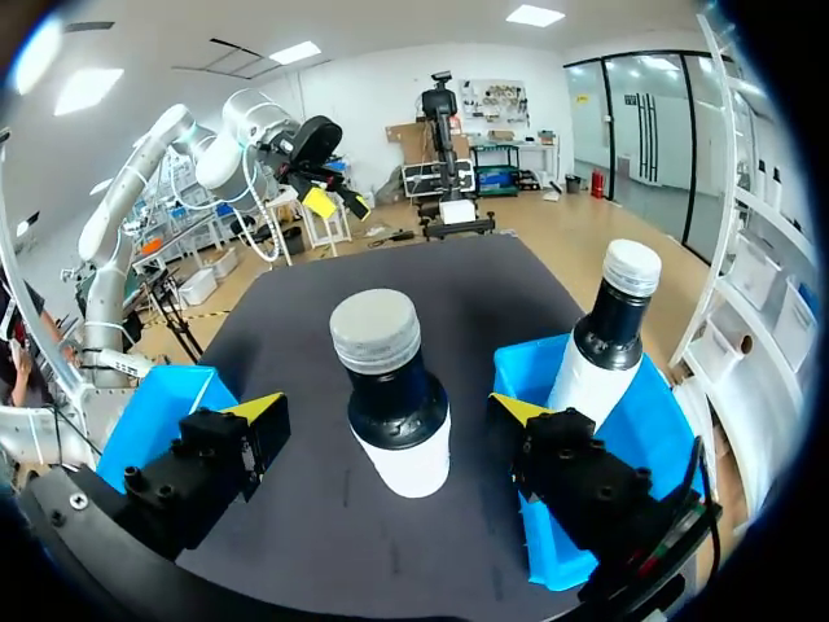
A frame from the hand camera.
<question>Jaw opening for the cap at (376, 327), in inches?</question>
<answer>1.5</answer>
